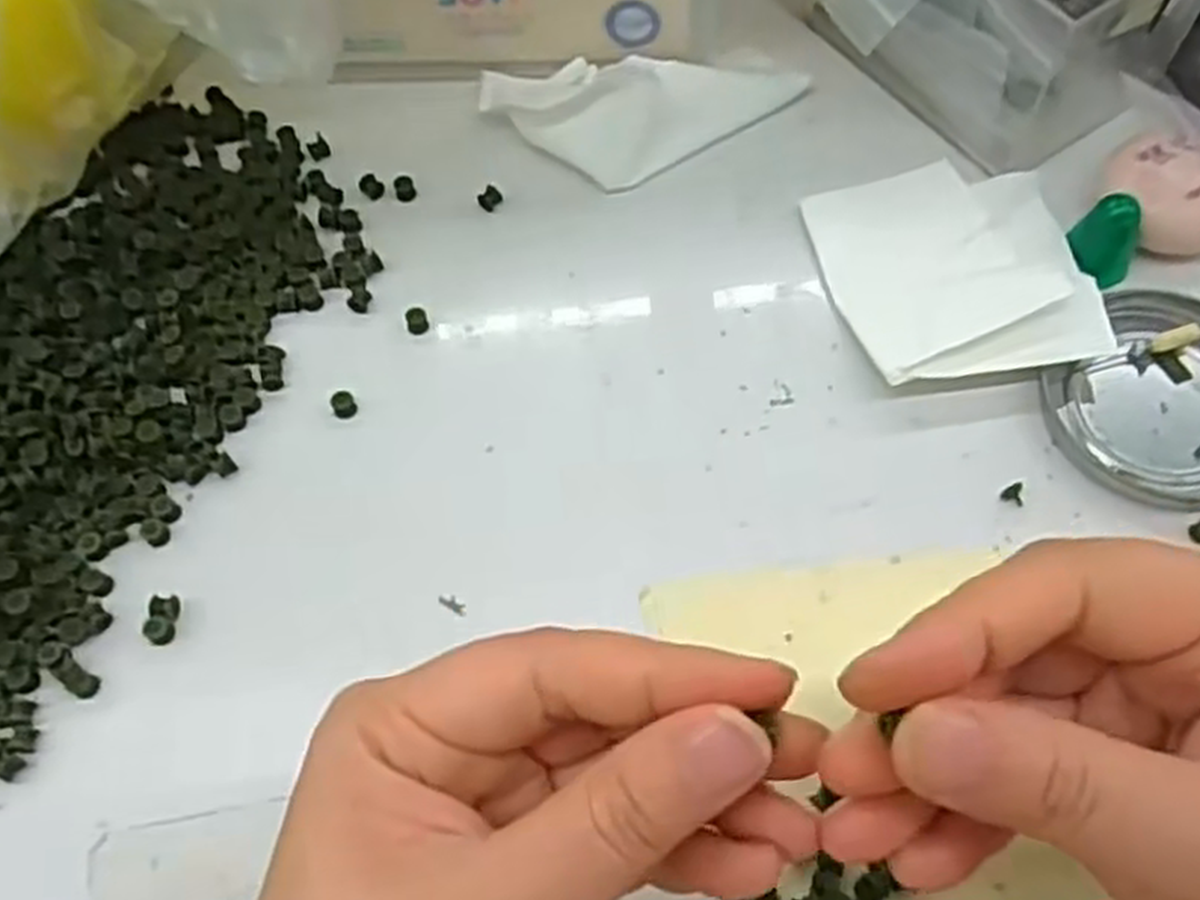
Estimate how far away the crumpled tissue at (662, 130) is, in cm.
38.1
